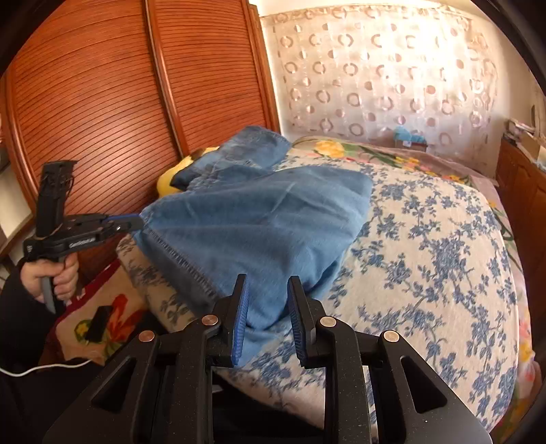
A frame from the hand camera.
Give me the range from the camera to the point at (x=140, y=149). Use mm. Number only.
745
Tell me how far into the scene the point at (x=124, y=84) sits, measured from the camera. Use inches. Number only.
22.3
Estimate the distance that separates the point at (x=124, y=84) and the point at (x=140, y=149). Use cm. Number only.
31.4
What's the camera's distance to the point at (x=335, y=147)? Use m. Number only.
1.252
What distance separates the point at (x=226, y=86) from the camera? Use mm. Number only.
966
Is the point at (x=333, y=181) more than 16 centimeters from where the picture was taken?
yes
